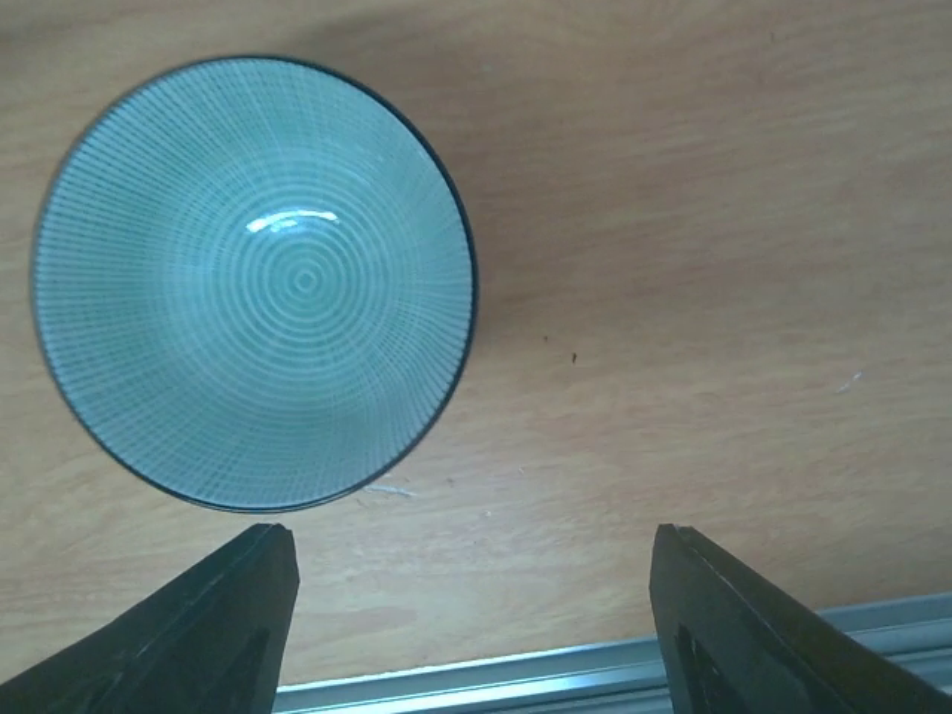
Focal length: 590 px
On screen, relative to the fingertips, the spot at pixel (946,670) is lower.
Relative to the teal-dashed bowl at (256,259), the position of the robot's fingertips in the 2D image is lower.
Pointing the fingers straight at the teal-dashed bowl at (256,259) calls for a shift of 7.3 centimetres left and 1.6 centimetres up.
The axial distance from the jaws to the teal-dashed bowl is 11.4 centimetres.
